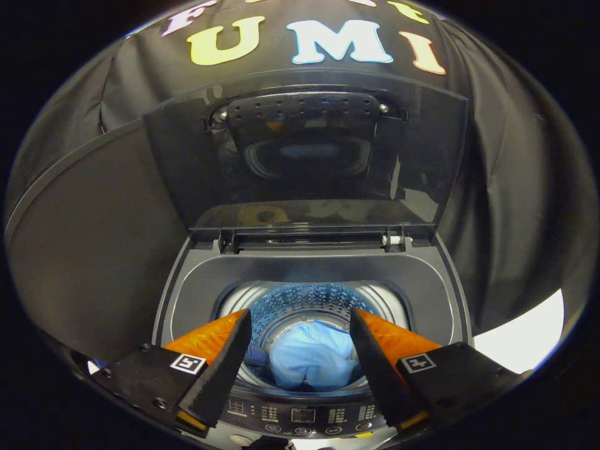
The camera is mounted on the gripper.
1. Tell me the distance between the camera and the spot at (x=144, y=143).
About 8.0 in
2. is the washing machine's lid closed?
no, the lid is standing open.
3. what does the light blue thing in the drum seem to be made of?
soft fabric
4. What distance separates the spot at (x=305, y=239) from the camera?
About 11.2 in
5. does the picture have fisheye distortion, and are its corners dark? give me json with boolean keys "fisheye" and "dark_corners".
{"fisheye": true, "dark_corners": true}
6. Need the farther of the spot at (x=196, y=224) and the spot at (x=279, y=187) from the camera.
The spot at (x=196, y=224)
